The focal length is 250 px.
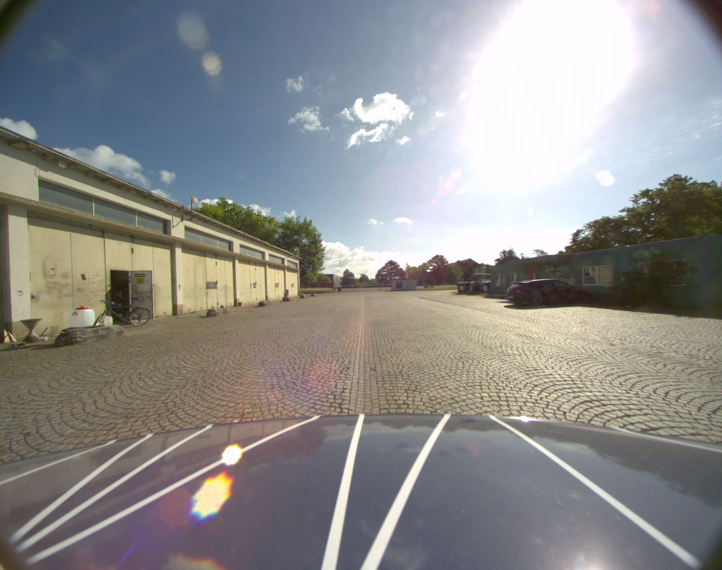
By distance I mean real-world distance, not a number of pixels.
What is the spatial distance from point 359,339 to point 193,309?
1145 cm

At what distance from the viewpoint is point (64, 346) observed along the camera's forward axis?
6231 millimetres

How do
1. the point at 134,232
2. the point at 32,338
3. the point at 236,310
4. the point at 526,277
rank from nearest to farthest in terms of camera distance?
the point at 32,338 → the point at 134,232 → the point at 236,310 → the point at 526,277

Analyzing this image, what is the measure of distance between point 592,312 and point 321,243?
118 ft

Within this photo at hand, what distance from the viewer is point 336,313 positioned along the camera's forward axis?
14.4 metres

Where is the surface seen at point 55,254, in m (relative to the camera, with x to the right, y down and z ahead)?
(-9.67, -1.05, 7.98)

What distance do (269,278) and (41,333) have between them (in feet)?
58.5

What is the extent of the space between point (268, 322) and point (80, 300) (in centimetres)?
611

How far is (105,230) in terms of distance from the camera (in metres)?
9.44

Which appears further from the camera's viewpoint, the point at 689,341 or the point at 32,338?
the point at 32,338

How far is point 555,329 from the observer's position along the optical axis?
27.5ft

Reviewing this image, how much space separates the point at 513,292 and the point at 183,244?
18.4m

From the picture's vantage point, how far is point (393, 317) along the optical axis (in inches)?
473

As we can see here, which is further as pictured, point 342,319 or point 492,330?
point 342,319

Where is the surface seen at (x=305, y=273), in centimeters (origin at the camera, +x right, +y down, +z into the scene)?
(-890, -224, 3990)

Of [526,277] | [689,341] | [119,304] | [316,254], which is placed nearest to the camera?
[689,341]

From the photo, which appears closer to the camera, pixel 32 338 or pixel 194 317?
pixel 32 338

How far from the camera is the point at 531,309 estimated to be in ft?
44.2

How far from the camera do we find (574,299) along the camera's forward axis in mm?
14037

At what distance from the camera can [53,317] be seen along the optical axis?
7874 mm

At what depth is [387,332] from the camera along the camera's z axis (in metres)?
8.63

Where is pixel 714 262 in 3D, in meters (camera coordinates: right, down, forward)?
(14.27, -1.03, 10.28)

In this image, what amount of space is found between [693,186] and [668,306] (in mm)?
35475
